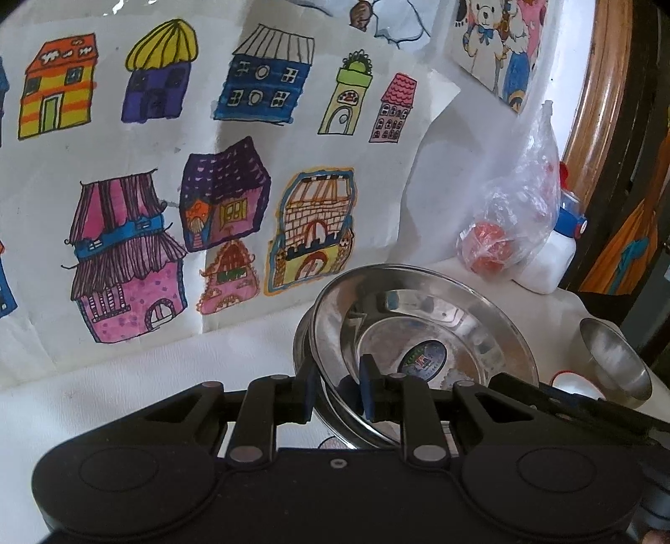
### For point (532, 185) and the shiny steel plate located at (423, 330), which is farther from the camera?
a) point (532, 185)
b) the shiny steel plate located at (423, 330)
a

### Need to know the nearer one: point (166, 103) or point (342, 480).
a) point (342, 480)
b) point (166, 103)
a

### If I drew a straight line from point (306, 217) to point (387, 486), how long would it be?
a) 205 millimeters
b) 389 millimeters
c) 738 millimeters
a

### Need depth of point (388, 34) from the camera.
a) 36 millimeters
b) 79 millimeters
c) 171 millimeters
c

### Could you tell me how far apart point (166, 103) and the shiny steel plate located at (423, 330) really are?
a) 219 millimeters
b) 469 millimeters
a

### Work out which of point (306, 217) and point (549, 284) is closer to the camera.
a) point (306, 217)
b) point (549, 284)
a

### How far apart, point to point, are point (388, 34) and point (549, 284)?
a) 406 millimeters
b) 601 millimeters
a

